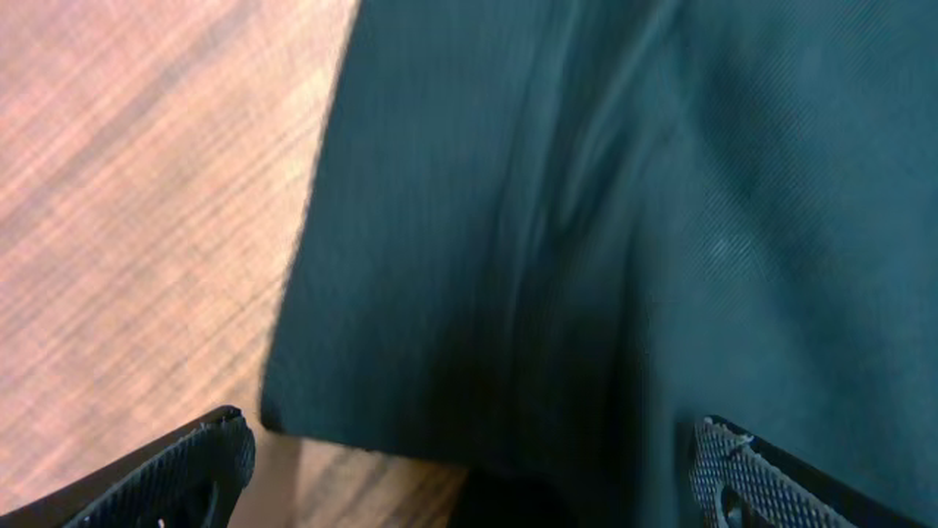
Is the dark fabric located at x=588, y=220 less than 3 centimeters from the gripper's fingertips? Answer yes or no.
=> no
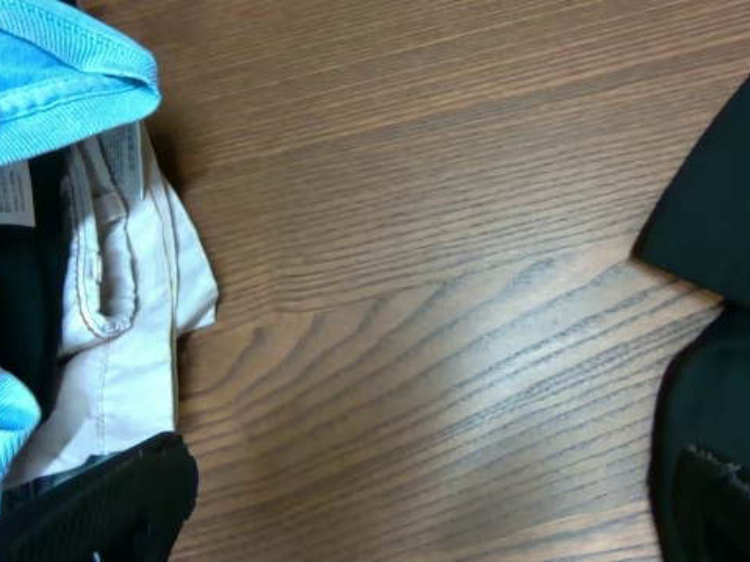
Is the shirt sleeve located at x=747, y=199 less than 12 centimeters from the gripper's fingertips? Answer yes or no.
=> no
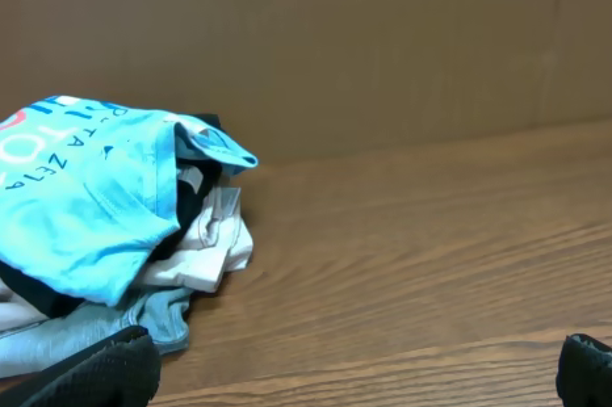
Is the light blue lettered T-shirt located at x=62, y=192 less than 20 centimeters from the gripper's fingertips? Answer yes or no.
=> no
